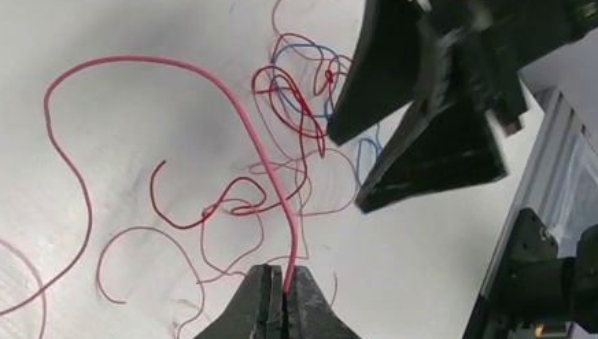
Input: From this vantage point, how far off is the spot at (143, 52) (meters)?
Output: It's roughly 0.408 metres from the lens.
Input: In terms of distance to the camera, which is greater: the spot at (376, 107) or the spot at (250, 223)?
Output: The spot at (250, 223), it's more distant.
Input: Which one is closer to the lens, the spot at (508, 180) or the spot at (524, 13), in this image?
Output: The spot at (524, 13) is in front.
